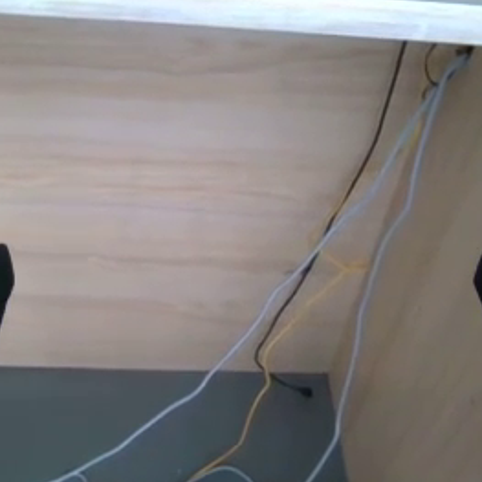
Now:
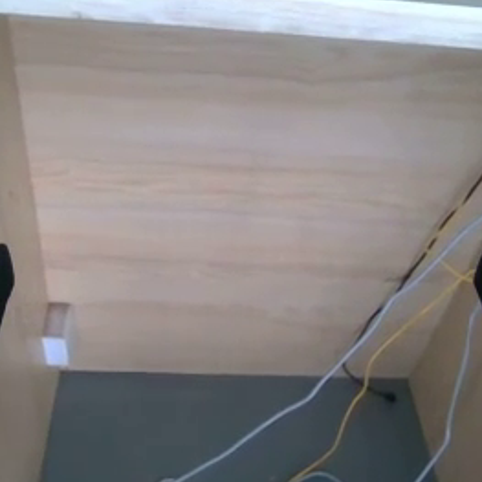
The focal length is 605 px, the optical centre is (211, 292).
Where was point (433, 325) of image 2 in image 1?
[343, 320]
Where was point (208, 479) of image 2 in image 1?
[106, 471]
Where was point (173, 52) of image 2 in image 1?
[30, 44]
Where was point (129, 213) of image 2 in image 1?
[17, 205]
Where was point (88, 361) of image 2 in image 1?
[5, 354]
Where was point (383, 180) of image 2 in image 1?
[265, 171]
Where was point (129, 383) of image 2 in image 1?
[47, 376]
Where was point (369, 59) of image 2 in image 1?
[228, 50]
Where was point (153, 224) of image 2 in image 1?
[43, 216]
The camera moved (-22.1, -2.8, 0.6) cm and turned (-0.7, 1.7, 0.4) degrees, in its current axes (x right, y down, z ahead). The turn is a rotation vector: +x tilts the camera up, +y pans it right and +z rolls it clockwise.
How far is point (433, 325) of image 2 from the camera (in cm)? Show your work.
In image 1: (343, 320)
Lens distortion: small
With the camera's turn undone = (343, 320) rotated by (0.7, -1.7, -0.4) degrees = (324, 312)
Parallax in x = 324 − 433 = -109 px
Pixels from centre = 324 − 211 = 113 px
Depth = (focal length × move right − pixels from centre × move ahead) ÷ parallax = (605 × (-22.1) − 113 × 0.6) ÷ (-109) = (-13370.5 − 67.8) ÷ (-109) = -13438.3 ÷ (-109) = 123.3 cm
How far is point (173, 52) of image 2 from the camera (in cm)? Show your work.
In image 1: (30, 44)
Lens distortion: small
With the camera's turn undone = (30, 44) rotated by (0.7, -1.7, -0.4) degrees = (7, 34)
Parallax in x = 7 − 173 = -166 px
Pixels from centre = 7 − 211 = -204 px
Depth = (focal length × move right − pixels from centre × move ahead) ÷ parallax = (605 × (-22.1) − (-204) × 0.6) ÷ (-166) = (-13370.5 − (-122.4)) ÷ (-166) = -13248.1 ÷ (-166) = 79.8 cm
